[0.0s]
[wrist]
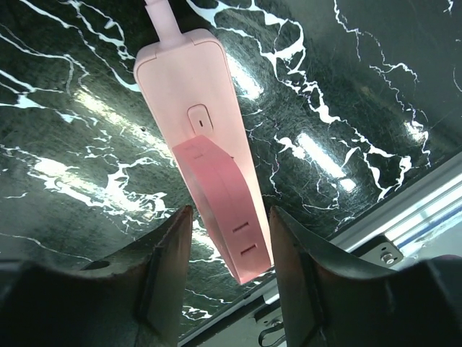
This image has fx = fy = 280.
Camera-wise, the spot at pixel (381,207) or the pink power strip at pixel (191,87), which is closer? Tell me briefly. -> The pink power strip at pixel (191,87) is closest.
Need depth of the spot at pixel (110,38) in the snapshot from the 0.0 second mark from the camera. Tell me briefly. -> 0.141 m, roughly.
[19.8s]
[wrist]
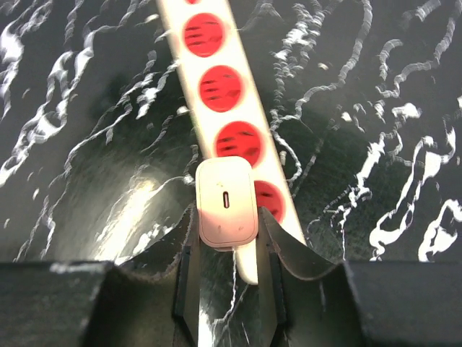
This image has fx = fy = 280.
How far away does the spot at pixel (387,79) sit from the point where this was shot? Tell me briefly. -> Its depth is about 0.243 m.
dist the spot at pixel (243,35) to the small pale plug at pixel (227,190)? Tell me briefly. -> Estimated: 0.173 m.
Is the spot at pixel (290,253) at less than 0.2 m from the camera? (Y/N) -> Y.
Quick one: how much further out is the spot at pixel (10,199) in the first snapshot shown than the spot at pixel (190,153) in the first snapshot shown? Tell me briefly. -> Approximately 0.058 m.
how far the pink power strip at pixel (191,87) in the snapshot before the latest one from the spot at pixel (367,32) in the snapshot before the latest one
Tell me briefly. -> They're about 0.114 m apart.
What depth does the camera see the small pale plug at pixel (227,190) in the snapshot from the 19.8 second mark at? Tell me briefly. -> 0.131 m, roughly.
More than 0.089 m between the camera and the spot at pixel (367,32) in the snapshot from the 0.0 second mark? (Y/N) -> Y.
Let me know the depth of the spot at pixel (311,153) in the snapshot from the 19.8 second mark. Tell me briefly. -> It's about 0.231 m away.
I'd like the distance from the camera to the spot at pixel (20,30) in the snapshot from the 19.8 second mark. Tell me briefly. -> That's 0.241 m.
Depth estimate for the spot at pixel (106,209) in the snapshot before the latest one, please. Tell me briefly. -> About 0.209 m from the camera.
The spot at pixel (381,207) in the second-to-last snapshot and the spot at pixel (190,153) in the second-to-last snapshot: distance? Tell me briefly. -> Straight line: 0.243 m.
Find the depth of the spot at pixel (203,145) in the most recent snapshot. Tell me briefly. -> About 0.230 m.
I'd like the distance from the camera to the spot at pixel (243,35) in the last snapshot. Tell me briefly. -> The camera is 0.246 m from the spot at pixel (243,35) in the last snapshot.
